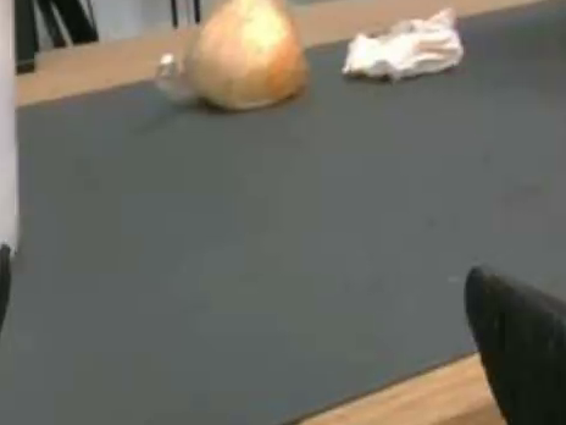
Question: How far is the spot at pixel (488, 65) from me, looking through this camera? Give it in cm.
Answer: Approximately 49.0 cm.

Question: How far is the spot at pixel (517, 14) from me, looking through this camera? Give it in cm.
Answer: Approximately 64.8 cm.

Question: How far is the spot at pixel (123, 314) from me, looking through this camera? Give it in cm.
Answer: Approximately 22.2 cm.

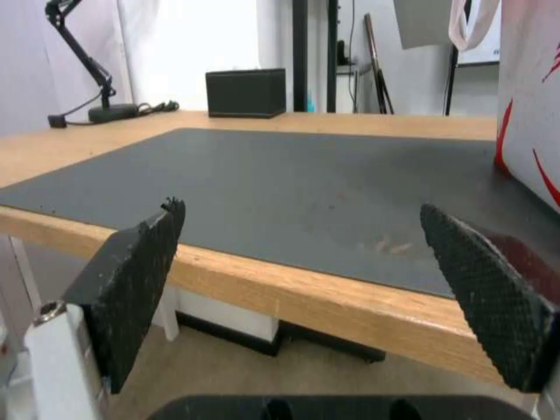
Question: How far is the spot at pixel (536, 157) from me, looking through this camera? Give it in cm.
Answer: Approximately 25.4 cm.

Question: How far is the spot at pixel (318, 18) from me, looking through this camera? Give it in cm.
Answer: Approximately 125.0 cm.

Question: How far is the spot at pixel (52, 216) from me, looking through this camera? Give it in cm.
Answer: Approximately 34.0 cm.

